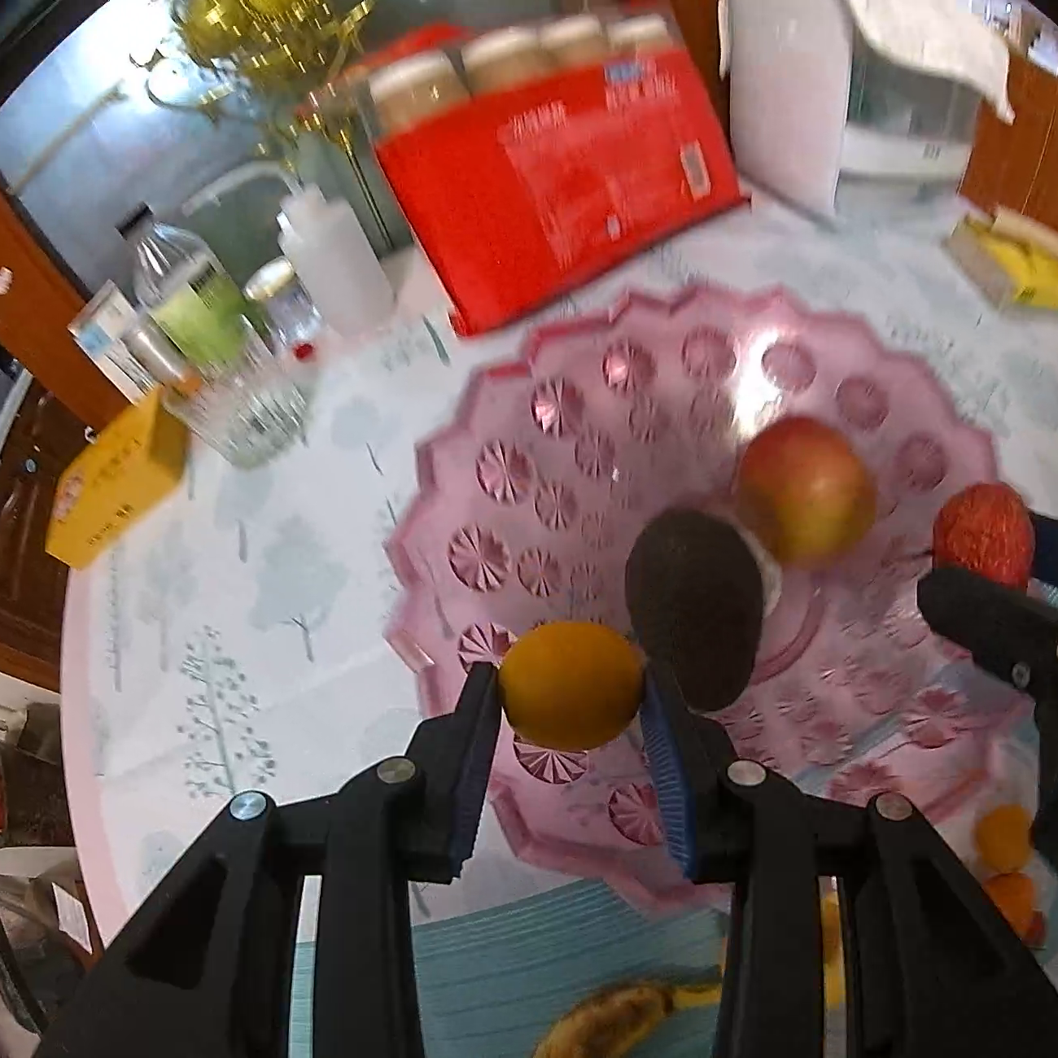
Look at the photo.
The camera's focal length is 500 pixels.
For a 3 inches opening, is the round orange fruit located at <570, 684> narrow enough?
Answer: Yes
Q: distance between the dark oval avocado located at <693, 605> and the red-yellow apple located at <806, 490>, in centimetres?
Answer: Best guess: 6.6 centimetres.
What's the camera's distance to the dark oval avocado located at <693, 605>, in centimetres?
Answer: It's about 17.9 centimetres away.
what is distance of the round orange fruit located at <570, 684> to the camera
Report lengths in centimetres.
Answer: Approximately 10.8 centimetres.
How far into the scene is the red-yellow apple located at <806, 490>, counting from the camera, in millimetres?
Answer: 182 millimetres from the camera.
